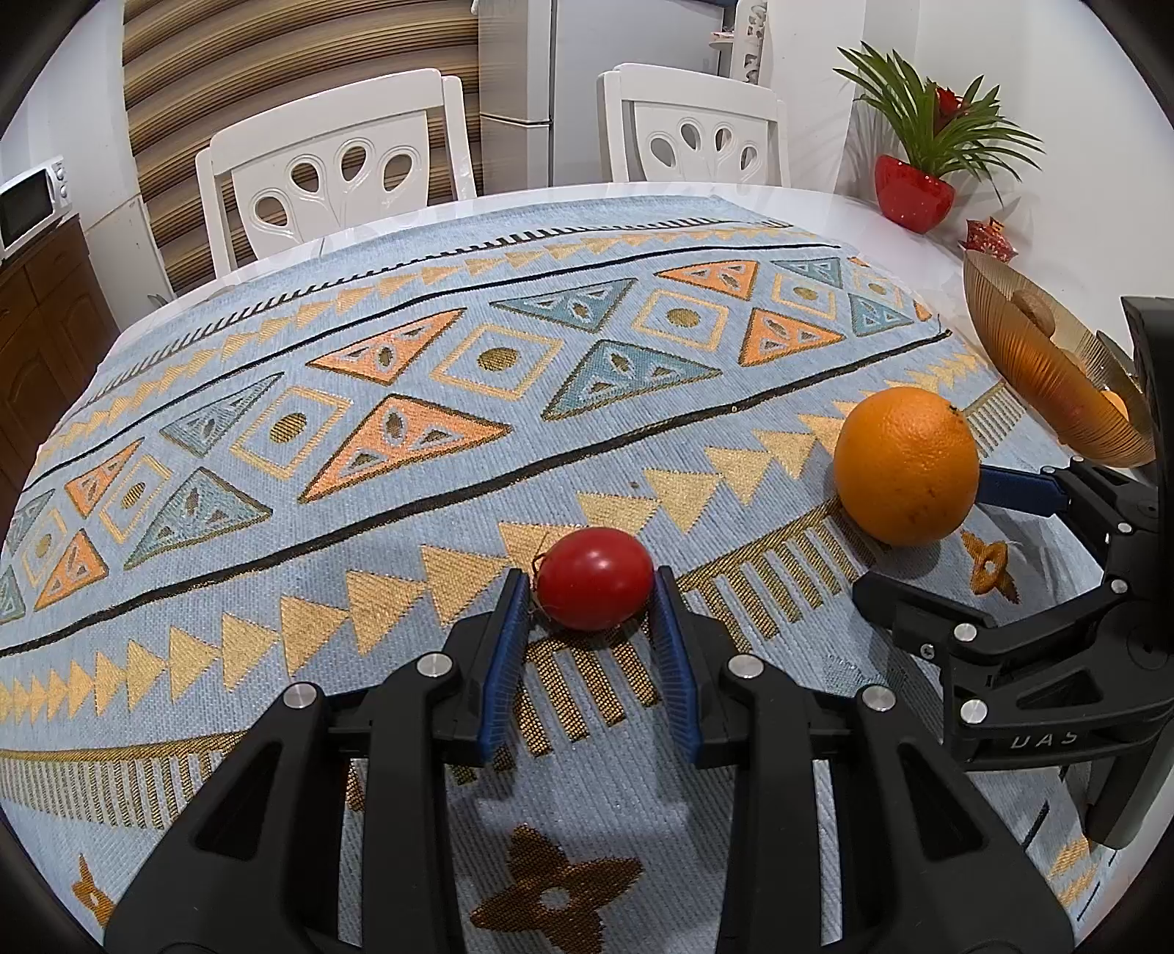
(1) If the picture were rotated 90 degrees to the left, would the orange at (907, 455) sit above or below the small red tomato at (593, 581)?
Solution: above
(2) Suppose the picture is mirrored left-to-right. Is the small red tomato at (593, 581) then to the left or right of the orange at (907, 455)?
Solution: right
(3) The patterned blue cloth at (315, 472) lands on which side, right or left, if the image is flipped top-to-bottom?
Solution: left
